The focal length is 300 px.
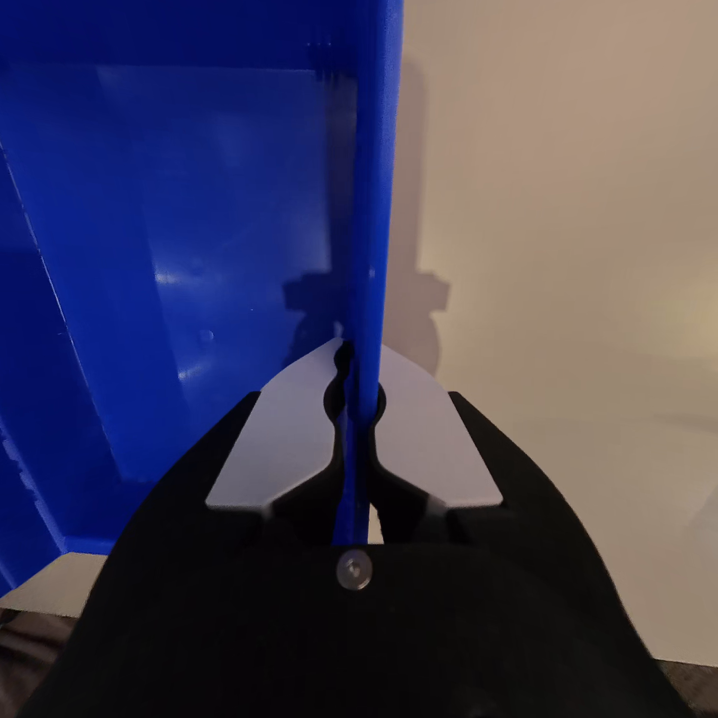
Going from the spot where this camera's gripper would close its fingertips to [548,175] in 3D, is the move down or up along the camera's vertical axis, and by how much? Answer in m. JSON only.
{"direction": "up", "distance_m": 0.085}

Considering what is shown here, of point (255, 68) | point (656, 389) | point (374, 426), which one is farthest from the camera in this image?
point (656, 389)

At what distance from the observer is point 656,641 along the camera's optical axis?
0.305 metres

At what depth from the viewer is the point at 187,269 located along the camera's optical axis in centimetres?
17.5

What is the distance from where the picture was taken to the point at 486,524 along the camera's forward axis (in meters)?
0.061

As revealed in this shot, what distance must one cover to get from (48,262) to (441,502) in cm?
24.5

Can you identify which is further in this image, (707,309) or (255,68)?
(707,309)

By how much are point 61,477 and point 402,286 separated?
24.7 centimetres

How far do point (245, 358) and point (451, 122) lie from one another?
0.556 feet

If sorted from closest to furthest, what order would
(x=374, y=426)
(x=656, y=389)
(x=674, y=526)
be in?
(x=374, y=426), (x=656, y=389), (x=674, y=526)

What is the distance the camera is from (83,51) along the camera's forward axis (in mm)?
131

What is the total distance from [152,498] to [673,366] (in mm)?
266

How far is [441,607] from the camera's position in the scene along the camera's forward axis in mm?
46

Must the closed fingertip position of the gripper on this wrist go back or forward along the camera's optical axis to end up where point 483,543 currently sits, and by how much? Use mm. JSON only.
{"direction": "back", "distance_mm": 88}

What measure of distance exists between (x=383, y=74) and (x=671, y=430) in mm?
268

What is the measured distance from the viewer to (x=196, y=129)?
0.483 feet

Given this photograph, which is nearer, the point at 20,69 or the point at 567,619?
the point at 567,619

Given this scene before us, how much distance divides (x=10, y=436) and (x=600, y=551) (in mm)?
419

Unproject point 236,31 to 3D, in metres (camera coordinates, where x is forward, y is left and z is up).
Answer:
(0.118, 0.048, 0.129)

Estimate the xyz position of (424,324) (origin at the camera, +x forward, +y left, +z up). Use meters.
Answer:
(0.183, -0.040, 0.021)

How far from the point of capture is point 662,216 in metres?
0.153

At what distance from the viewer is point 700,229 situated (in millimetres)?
154

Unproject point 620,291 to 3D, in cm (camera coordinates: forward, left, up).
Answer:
(16.9, -14.6, 3.8)

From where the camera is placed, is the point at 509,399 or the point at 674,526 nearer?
the point at 509,399

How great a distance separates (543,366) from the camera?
18.9 cm

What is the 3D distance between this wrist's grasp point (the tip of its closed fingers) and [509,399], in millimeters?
118

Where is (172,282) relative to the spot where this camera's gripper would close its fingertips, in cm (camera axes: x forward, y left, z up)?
(3.3, 10.9, 3.9)
